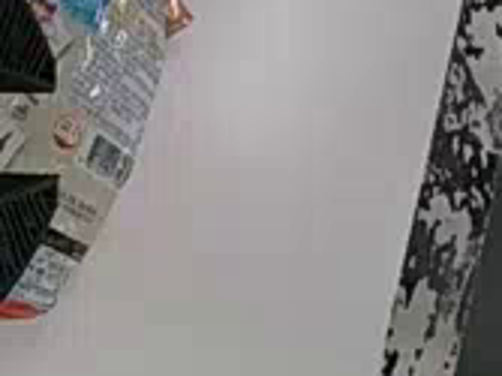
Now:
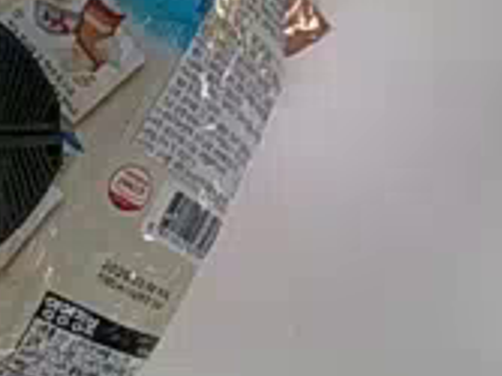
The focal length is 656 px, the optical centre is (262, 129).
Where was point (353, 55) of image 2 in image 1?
[229, 26]
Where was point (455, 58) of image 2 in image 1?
[318, 24]
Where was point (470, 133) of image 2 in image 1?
[335, 84]
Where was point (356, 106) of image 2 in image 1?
[235, 67]
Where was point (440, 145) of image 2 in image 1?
[309, 95]
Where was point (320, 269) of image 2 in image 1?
[214, 196]
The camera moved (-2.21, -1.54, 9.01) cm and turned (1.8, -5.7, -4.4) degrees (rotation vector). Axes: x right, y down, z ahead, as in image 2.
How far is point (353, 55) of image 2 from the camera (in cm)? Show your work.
Match in image 1: (229, 26)
Lens distortion: small
Corrected for the turn = (229, 26) rotated by (-1.8, 5.7, 4.4) degrees = (301, 47)
Parallax in x = 301 - 353 = -52 px
Pixels from centre = 301 - 262 = 39 px
Depth = (focal length × move right - pixels from centre × move ahead) / parallax = (656 × (-2.21) - 39 × 9.01) / (-52) = (-1449.76 - 351.39) / (-52) = -1801.15 / (-52) = 34.6 cm
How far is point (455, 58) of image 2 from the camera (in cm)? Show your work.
Match in image 1: (318, 24)
Lens distortion: small
Corrected for the turn = (318, 24) rotated by (-1.8, 5.7, 4.4) degrees = (391, 51)
Parallax in x = 391 - 455 = -64 px
Pixels from centre = 391 - 262 = 129 px
Depth = (focal length × move right - pixels from centre × move ahead) / parallax = (656 × (-2.21) - 129 × 9.01) / (-64) = (-1449.76 - 1162.29) / (-64) = -2612.05 / (-64) = 40.8 cm
